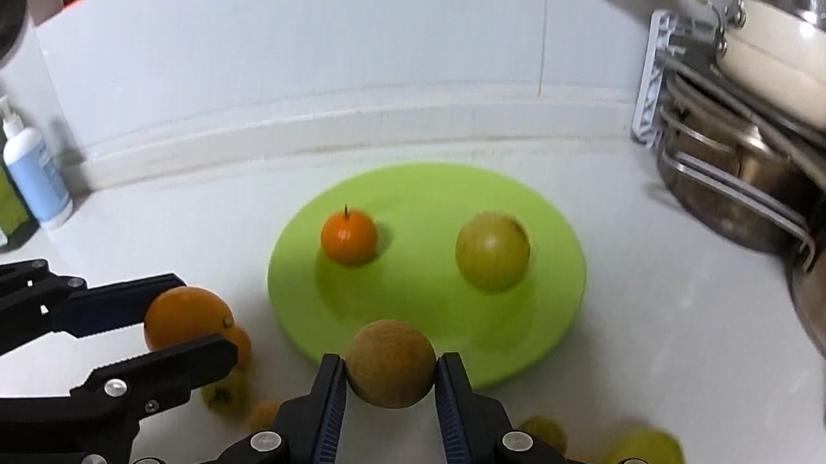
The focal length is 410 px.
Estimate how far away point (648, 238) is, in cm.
29.4
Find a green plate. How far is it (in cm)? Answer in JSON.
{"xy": [419, 205], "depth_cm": 33.4}
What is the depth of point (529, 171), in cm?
37.4
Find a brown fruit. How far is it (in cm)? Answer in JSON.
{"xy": [390, 359], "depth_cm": 10.9}
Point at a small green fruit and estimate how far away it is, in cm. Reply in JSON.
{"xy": [536, 422], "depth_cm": 17.8}
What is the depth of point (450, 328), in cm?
24.4
